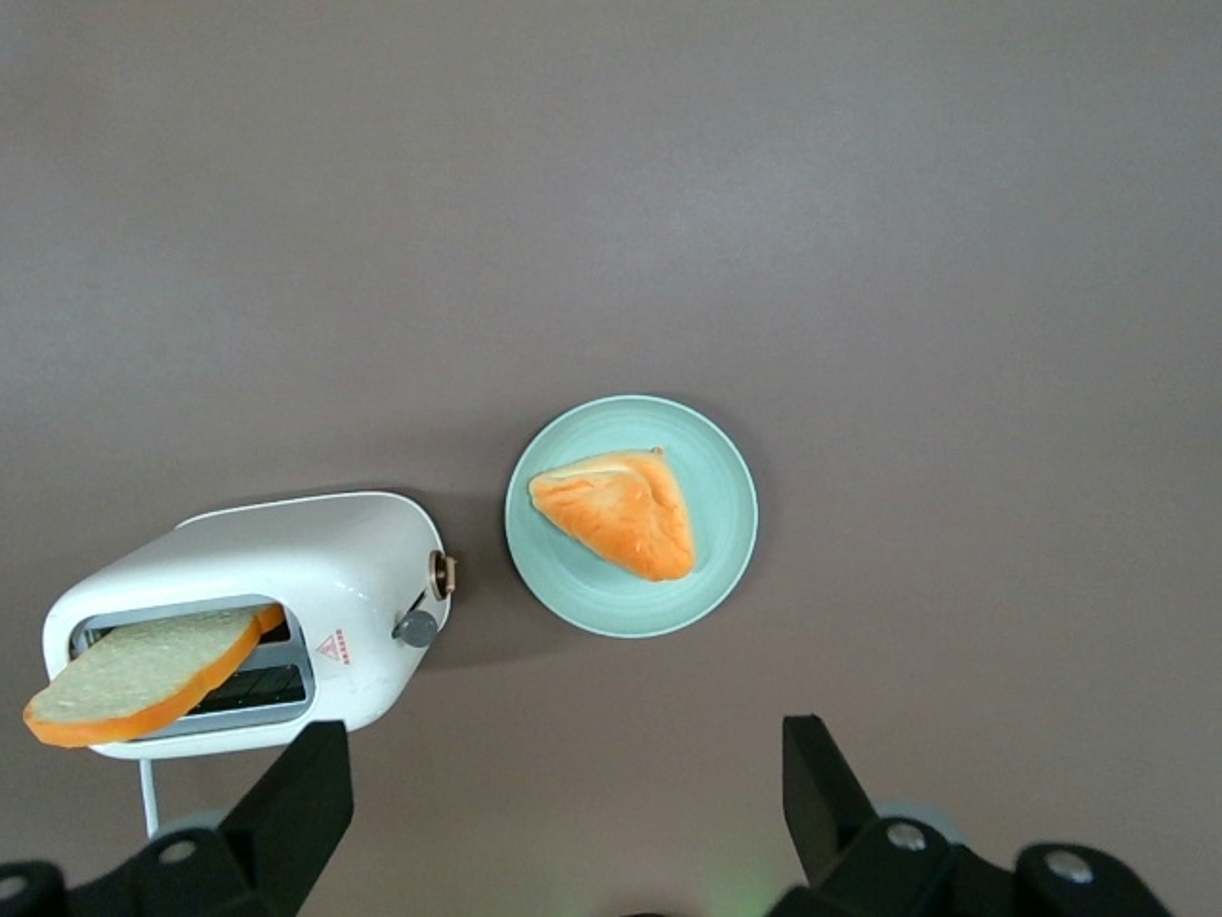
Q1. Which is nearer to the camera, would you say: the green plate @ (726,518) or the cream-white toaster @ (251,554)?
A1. The nearer to the camera, of the green plate @ (726,518) and the cream-white toaster @ (251,554), is the cream-white toaster.

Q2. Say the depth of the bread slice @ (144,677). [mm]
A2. The z-distance from the camera to the bread slice @ (144,677) is 415 mm.

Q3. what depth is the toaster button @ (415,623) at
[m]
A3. From the lens, the toaster button @ (415,623) is about 0.469 m away.

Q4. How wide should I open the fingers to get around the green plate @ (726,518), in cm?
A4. For the green plate @ (726,518), the width is 20.3 cm.

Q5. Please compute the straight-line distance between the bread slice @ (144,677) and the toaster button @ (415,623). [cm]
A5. A straight line from the bread slice @ (144,677) to the toaster button @ (415,623) would be 15.2 cm long.

